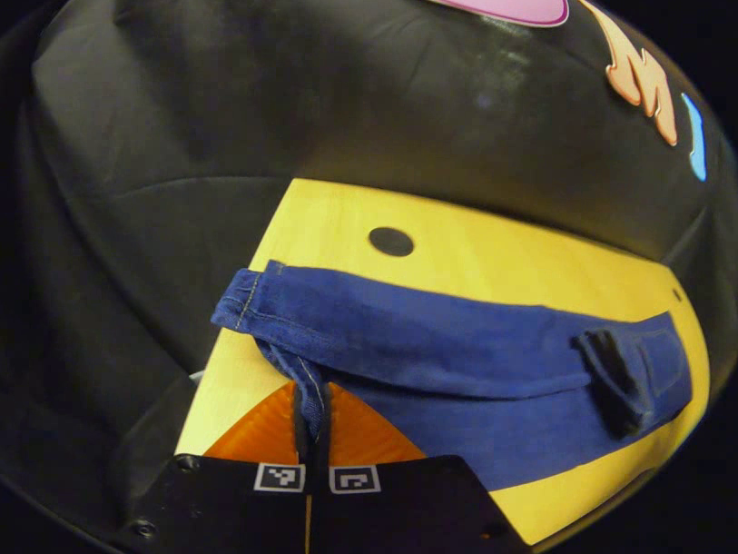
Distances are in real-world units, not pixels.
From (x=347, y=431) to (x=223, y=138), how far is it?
0.416 meters

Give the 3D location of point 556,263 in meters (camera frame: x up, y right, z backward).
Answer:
(0.019, 0.295, -0.383)

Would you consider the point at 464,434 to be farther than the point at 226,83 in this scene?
No

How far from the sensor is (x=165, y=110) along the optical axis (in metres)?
0.265

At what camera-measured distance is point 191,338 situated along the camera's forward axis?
575 mm

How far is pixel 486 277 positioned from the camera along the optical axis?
0.326m

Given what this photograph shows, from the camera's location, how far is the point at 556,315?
27.6cm

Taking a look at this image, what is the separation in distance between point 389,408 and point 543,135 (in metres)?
0.412

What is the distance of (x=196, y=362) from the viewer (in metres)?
0.634

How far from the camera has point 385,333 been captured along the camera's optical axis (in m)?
0.218

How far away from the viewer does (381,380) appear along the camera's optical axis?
0.614 feet

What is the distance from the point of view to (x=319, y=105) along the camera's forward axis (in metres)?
0.304

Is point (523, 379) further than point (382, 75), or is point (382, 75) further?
point (382, 75)

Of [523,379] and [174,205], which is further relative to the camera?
[174,205]

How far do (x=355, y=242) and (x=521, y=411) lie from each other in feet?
0.855

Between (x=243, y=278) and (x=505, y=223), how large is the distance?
0.397 meters

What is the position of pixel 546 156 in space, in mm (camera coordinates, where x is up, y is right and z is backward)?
(189, 268, -330)

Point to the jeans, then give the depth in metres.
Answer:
(465, 364), 0.213 metres
